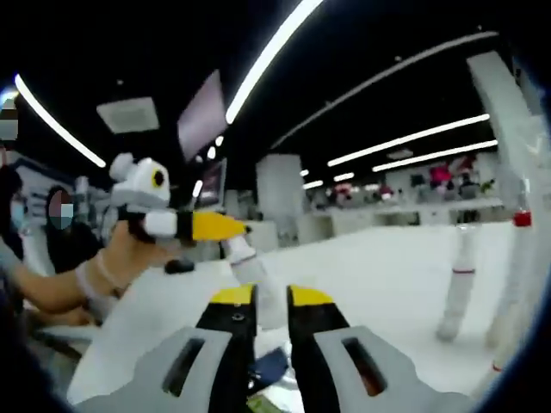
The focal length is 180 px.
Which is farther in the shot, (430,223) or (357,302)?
(430,223)

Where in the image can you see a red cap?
[522,219]

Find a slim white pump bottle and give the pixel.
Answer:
[458, 284]

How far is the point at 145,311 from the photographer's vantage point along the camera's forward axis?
8.54 inches

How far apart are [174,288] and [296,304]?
1.227 ft

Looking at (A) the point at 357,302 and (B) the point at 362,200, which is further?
(B) the point at 362,200

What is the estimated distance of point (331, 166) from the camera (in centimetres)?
486.5

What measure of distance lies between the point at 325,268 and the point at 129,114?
302.9 centimetres

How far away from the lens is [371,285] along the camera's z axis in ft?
0.946

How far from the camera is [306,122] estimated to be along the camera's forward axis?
322.2 cm

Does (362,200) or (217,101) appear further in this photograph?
(362,200)

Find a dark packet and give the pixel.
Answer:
(269, 368)

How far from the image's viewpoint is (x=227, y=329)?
0.061m

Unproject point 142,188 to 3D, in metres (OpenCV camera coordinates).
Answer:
(-0.152, -0.020, 0.171)

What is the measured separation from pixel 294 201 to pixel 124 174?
4.441 m

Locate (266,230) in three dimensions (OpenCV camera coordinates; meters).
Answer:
(-0.095, 0.295, 2.227)

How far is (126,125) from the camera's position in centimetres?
199.2

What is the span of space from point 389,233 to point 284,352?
79.6 centimetres

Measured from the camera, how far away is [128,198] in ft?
0.533

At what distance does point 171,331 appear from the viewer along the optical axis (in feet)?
0.586
